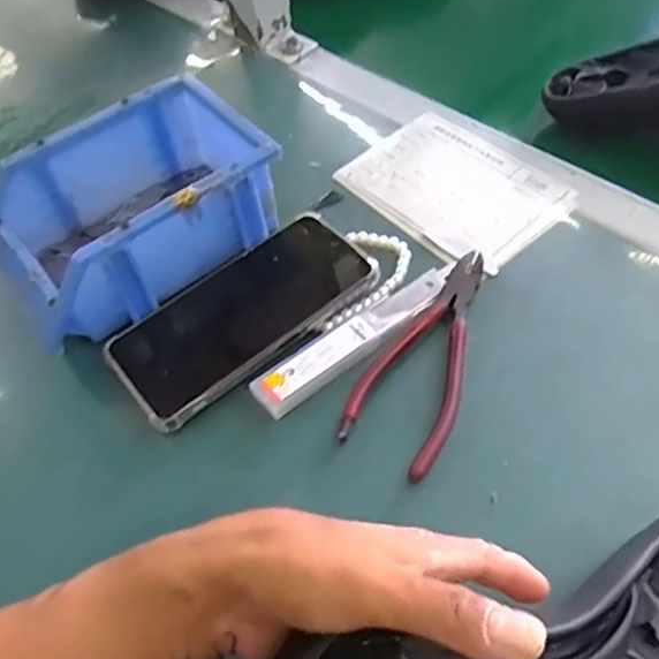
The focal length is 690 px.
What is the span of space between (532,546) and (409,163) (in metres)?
0.303

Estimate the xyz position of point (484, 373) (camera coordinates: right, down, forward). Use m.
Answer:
(0.089, 0.025, 0.396)

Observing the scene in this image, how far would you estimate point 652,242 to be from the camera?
456 millimetres

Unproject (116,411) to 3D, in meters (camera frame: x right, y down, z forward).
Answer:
(-0.125, 0.049, 0.410)

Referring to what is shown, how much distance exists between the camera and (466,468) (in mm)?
369

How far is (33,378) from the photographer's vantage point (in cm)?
43.2

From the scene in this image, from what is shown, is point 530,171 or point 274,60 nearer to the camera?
point 530,171

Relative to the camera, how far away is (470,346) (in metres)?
0.409

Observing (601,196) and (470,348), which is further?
(601,196)

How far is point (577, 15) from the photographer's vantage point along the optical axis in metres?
0.975

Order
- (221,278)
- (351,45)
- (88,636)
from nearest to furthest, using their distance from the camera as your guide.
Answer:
(88,636)
(221,278)
(351,45)

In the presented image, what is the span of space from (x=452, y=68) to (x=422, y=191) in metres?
0.585

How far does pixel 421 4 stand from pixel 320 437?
722 mm

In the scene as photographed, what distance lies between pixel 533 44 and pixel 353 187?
0.633 metres

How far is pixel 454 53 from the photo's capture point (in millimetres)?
1014

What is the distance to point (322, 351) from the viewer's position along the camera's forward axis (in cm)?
41.1

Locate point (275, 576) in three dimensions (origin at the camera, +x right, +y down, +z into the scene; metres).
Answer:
(-0.018, 0.085, 0.239)

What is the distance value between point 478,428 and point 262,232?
19.5 centimetres

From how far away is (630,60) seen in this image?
53.0 centimetres

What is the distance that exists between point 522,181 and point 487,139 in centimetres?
5.4

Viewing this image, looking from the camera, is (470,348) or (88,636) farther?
(470,348)

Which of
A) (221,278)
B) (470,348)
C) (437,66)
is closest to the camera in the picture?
(470,348)

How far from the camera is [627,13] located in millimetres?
965
